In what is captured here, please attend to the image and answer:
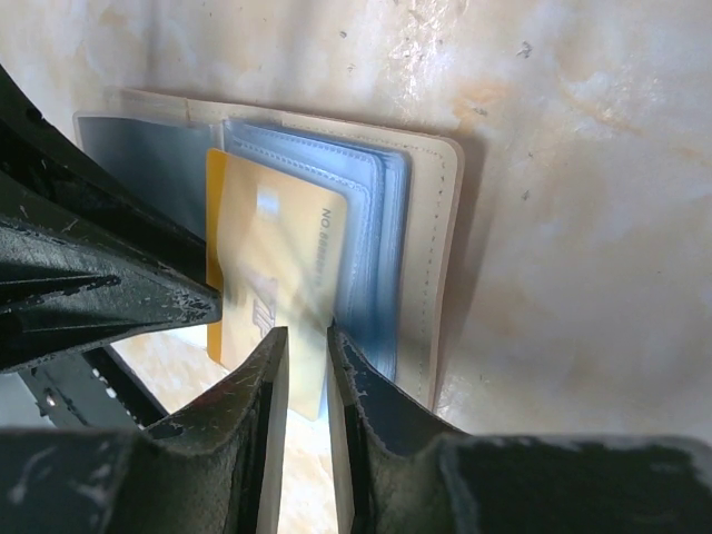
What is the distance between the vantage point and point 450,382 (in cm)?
13.8

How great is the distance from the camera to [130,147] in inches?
7.59

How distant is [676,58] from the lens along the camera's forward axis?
89mm

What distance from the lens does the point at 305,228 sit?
0.464 ft

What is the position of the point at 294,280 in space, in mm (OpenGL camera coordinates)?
(-20, -4, -151)

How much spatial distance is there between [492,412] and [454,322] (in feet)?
0.088

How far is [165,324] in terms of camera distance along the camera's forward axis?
0.160 m

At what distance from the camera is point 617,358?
0.361 feet

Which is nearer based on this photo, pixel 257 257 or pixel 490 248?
pixel 490 248

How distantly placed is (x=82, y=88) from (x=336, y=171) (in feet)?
0.510

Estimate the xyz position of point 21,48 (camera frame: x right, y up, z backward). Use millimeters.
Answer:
(-174, 114, -236)

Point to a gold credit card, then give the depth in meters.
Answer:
(277, 234), 0.149 meters

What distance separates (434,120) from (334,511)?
0.505 ft

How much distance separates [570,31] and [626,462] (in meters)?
0.090

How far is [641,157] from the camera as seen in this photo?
9.7cm

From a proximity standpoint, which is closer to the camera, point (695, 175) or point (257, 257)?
point (695, 175)

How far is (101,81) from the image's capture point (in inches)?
7.88

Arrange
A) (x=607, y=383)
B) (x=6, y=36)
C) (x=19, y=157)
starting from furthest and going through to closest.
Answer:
(x=6, y=36), (x=19, y=157), (x=607, y=383)

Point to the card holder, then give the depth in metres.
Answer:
(375,220), 0.127 metres
